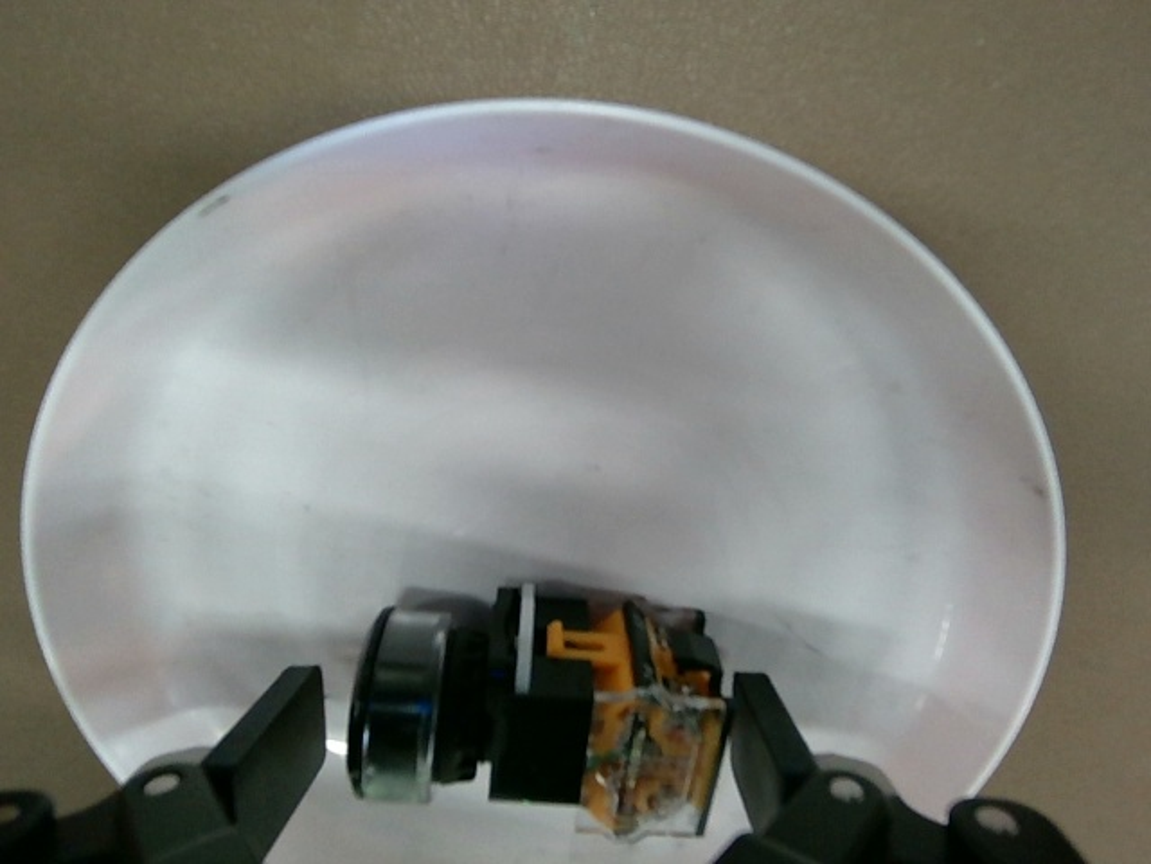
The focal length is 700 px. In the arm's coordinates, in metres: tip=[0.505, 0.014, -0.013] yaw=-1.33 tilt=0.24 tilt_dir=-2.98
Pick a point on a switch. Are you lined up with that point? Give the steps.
Switch: at (520, 746)
Going straight down, the gripper lands at: (534, 688)
Gap right in the picture ≈ 0.001 m
Gap up in the picture ≈ 0.019 m (measured in the arm's xy plane; from this camera angle, the point appears below the landing spot)
Picture right, in the arm's axes = (cos(yaw), sin(yaw)) = (cos(-1.33), sin(-1.33)) = (0.238, -0.971)
Picture up, in the arm's axes = (-sin(yaw), cos(yaw)) = (0.971, 0.238)
Move = gap right × picture right + gap up × picture up = 0.001 × (0.238, -0.971) + 0.019 × (0.971, 0.238) = (0.019, 0.004) m
New position = tip + move = (0.505, 0.014) + (0.019, 0.004) = (0.524, 0.018) m
Distance to move = √(0.019² + 0.004²) = 0.019 m
Lined up (within 0.02 m)? 0.019 < 0.02, so yes
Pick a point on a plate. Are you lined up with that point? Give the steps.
Plate: at (540, 323)
Going straight down, the gripper lands at: (534, 688)
Gap right in the picture ≈ 0.005 m
Gap up in the picture ≈ 0.088 m
Picture right, in the arm's axes = (cos(yaw), sin(yaw)) = (cos(-1.33), sin(-1.33)) = (0.238, -0.971)
Picture up, in the arm's axes = (-sin(yaw), cos(yaw)) = (0.971, 0.238)
Move = gap right × picture right + gap up × picture up = 0.005 × (0.238, -0.971) + 0.088 × (0.971, 0.238) = (0.087, 0.016) m
New position = tip + move = (0.505, 0.014) + (0.087, 0.016) = (0.592, 0.030) m
Distance to move = √(0.087² + 0.016²) = 0.088 m
Lined up (within 0.02 m)? 0.088 ≥ 0.02, so no
